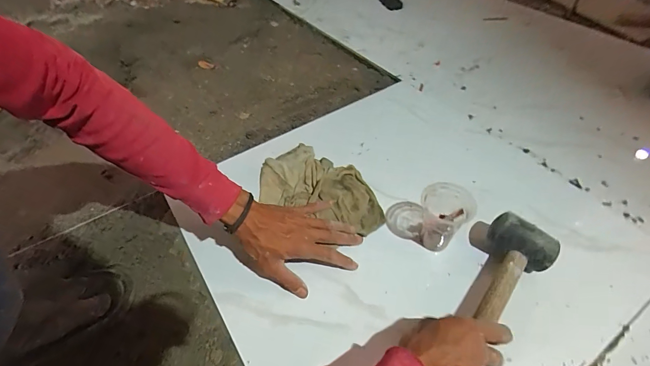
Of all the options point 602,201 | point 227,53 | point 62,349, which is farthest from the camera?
point 227,53

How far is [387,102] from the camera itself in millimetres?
775

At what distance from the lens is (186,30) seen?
1160 mm

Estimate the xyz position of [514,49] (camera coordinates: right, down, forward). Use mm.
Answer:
(505, -354, 908)

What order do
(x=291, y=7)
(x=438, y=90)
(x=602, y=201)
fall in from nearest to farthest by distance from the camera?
(x=602, y=201) → (x=438, y=90) → (x=291, y=7)

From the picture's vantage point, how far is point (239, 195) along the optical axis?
17.63 inches

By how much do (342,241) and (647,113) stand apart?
675 millimetres

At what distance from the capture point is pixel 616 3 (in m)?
1.02

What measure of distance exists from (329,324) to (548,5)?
116.8 centimetres

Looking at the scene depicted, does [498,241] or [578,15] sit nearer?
[498,241]

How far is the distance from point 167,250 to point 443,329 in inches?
16.78

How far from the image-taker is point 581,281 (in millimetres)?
465

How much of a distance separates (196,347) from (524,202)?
56.1cm

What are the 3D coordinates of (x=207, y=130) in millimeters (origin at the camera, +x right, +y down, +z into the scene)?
(-275, -122, 787)

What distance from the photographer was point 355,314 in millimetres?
453

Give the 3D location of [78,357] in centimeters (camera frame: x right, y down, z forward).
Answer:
(-32.5, 22.9, 43.1)

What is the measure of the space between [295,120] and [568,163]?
55.0cm

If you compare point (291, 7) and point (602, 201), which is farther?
point (291, 7)

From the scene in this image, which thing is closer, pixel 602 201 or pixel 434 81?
pixel 602 201

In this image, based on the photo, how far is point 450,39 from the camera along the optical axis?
37.03 inches

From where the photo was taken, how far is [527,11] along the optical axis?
1.01 meters

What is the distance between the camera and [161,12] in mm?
1332

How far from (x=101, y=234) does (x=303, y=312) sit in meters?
0.37
